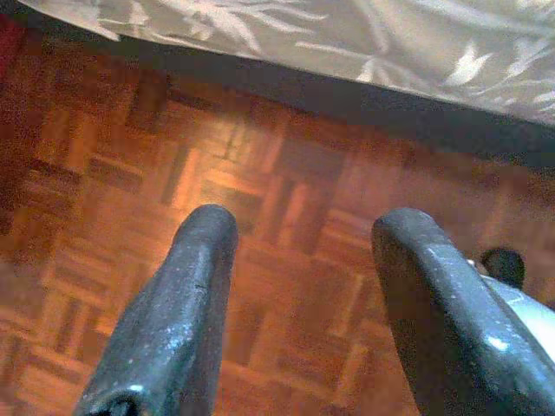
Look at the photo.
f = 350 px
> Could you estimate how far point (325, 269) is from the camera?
67.0 centimetres
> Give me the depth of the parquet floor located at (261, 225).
68.3 centimetres
